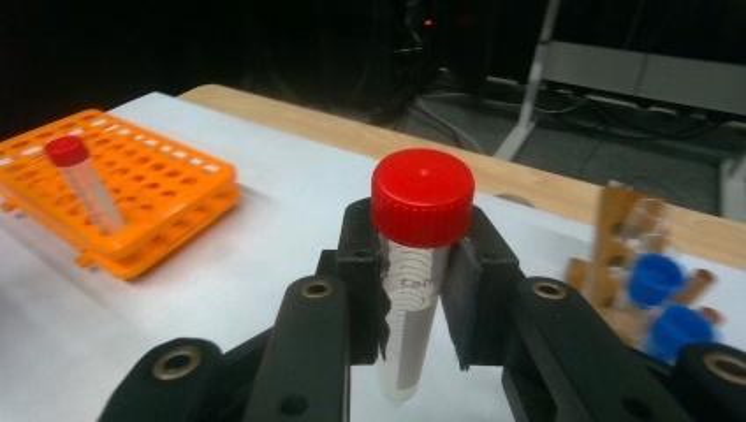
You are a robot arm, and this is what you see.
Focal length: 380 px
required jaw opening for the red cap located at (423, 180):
2.1 centimeters
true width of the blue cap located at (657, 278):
2.0 centimeters
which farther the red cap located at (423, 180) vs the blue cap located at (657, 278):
The blue cap
